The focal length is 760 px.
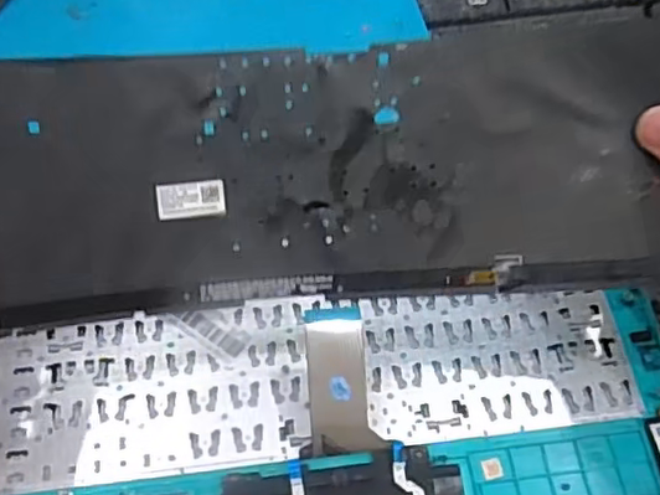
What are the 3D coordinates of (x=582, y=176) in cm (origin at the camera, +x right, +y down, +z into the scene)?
(10.6, -3.0, 32.1)

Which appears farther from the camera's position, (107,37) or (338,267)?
(107,37)

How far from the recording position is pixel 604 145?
31.9 centimetres

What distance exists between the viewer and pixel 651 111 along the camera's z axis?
30.8cm

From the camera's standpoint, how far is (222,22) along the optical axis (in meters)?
0.47

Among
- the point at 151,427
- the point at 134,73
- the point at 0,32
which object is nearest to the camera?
the point at 134,73

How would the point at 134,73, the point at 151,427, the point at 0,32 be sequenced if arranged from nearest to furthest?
the point at 134,73, the point at 151,427, the point at 0,32

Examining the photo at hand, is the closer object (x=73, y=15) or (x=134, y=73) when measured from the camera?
(x=134, y=73)

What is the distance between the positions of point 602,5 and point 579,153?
0.724 feet

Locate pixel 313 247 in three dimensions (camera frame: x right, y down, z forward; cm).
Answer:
(-0.7, 0.0, 33.1)

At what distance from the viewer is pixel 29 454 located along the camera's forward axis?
33.5cm

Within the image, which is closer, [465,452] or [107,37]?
[465,452]

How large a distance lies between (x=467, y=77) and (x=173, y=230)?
14.1cm

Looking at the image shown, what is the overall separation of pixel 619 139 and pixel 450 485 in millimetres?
163

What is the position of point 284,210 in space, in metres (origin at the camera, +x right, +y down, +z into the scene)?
(-0.020, -0.016, 0.329)

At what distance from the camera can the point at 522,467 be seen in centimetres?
33.6

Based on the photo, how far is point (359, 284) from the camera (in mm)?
333

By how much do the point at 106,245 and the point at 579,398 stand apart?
0.732 feet

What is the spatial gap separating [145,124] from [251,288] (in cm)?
8.3

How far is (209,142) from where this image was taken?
1.051 feet

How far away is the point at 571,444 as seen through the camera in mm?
342

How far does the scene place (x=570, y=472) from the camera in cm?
33.6

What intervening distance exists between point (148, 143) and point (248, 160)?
0.04m
